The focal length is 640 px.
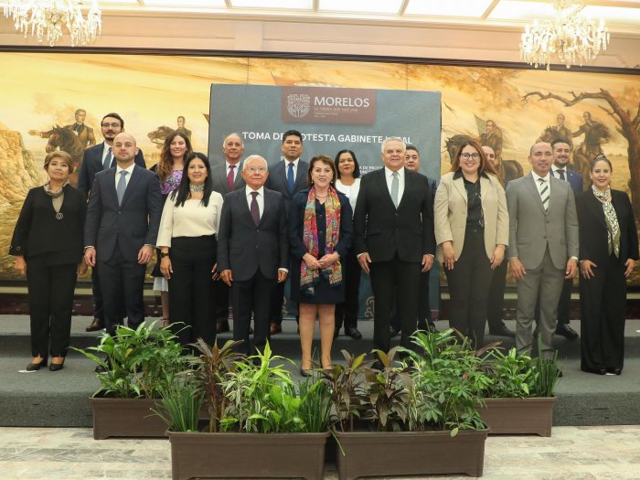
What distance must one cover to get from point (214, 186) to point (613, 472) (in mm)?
3093

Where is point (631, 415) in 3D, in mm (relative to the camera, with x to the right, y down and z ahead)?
(1814, 1023, 3730)

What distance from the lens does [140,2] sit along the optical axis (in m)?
7.09

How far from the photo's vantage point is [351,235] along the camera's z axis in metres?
4.00

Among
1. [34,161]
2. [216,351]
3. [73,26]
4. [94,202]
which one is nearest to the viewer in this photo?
[216,351]

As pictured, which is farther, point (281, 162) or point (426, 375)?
point (281, 162)

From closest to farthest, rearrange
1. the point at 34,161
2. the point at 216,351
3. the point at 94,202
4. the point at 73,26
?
the point at 216,351
the point at 94,202
the point at 73,26
the point at 34,161

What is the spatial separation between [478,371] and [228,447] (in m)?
1.27

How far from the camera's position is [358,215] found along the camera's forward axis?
411 centimetres

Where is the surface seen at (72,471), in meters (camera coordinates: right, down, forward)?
(-1.07, 1.01, 2.78)

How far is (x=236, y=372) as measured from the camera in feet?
9.87

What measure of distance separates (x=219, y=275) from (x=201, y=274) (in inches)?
4.6

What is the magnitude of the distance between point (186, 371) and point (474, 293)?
1999 mm

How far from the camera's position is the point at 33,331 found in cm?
408

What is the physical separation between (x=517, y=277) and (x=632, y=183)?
14.4 ft

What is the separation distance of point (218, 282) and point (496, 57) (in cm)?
482

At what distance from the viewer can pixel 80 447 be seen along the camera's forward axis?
312cm

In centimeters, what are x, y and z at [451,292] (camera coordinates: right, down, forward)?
(85, 34, 413)

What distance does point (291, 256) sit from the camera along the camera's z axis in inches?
159

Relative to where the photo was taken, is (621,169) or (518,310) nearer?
(518,310)

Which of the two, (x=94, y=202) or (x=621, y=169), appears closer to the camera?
(x=94, y=202)

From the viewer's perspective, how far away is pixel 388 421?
288cm

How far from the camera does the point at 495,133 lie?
7.58 m
